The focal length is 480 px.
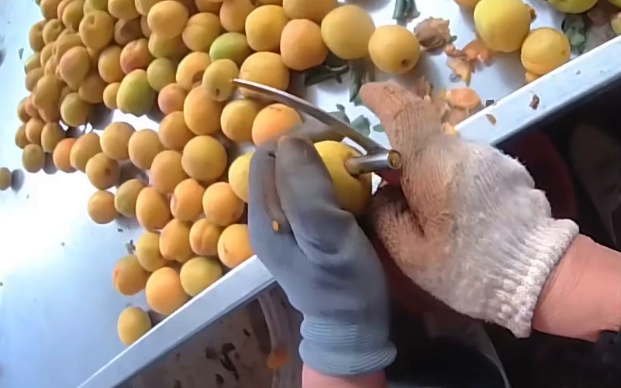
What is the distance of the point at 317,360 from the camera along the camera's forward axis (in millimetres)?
253

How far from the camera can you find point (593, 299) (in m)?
0.193

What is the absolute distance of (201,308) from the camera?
1.289 ft

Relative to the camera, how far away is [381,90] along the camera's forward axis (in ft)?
0.801

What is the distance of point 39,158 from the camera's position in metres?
0.618

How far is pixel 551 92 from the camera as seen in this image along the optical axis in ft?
0.905

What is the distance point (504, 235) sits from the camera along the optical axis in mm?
210
